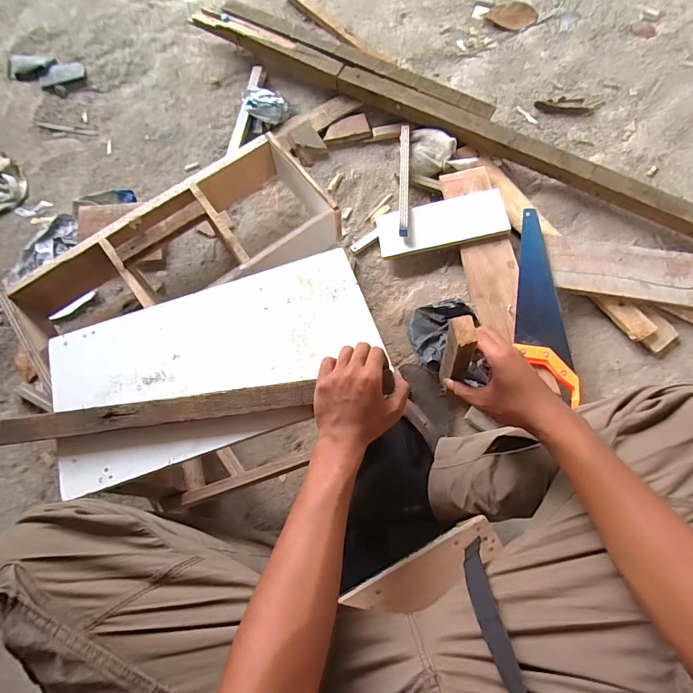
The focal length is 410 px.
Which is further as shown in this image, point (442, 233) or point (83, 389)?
point (442, 233)

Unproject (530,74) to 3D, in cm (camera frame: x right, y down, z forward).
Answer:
(46.5, -68.9, 102.7)

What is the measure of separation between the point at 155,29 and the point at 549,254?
119.0cm

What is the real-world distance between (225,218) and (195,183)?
152 mm

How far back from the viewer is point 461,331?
414 millimetres

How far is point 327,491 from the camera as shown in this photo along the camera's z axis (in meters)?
0.405

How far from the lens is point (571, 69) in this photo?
103.0cm

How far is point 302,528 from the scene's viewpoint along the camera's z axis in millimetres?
379

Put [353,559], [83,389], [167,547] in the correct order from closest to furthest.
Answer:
[167,547], [83,389], [353,559]

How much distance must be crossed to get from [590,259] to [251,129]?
32.43 inches

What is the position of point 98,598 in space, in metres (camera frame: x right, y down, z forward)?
(-0.229, 0.232, 0.374)

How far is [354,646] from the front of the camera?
387 millimetres

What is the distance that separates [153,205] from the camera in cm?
76.0

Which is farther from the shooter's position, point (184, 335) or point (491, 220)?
point (491, 220)

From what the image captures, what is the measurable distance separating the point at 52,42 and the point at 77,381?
44.62 inches

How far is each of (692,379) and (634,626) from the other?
0.602 metres

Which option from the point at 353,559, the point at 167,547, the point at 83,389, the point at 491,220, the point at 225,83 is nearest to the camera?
the point at 167,547

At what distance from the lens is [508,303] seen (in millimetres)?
788

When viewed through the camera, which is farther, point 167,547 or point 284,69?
point 284,69

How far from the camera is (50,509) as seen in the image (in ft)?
1.378

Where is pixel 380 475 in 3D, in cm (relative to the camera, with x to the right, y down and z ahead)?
(5.5, 20.9, 65.6)

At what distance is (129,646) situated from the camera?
35.9 cm

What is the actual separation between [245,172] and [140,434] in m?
0.583
